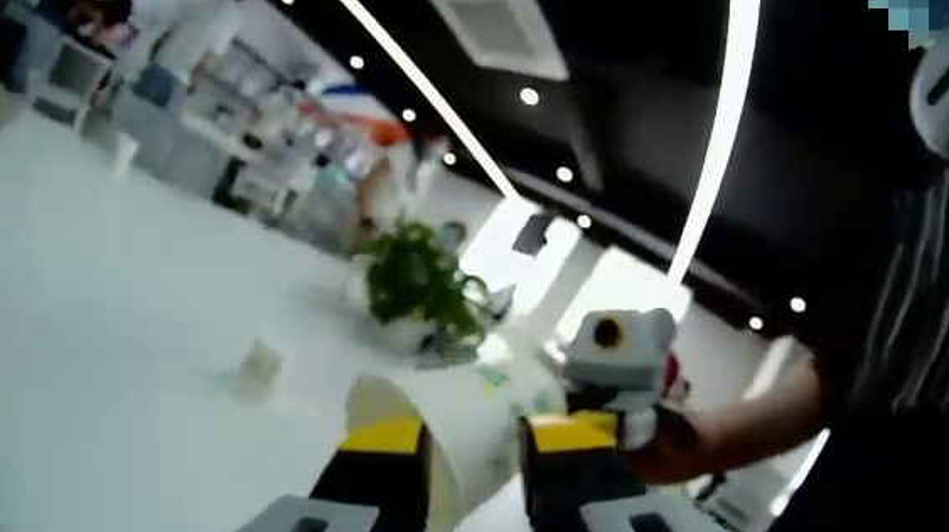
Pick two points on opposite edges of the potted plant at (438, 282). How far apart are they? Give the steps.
True size ~ 28.1 cm
Endpoints: (367, 293), (479, 277)
Size in pixels = sqrt((479 - 367)**2 + (293 - 277)**2) = 113 px
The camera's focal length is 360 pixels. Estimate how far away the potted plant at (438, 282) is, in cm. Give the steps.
Distance = focal length * true size / size in pixels = 360 * 28.1 / 113 = 89.5 cm
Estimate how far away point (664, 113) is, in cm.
244.6
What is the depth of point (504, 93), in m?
3.721
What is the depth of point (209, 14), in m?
1.374
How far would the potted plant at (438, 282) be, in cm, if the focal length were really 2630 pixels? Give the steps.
Distance = focal length * true size / size in pixels = 2630 * 28.1 / 113 = 654.0 cm
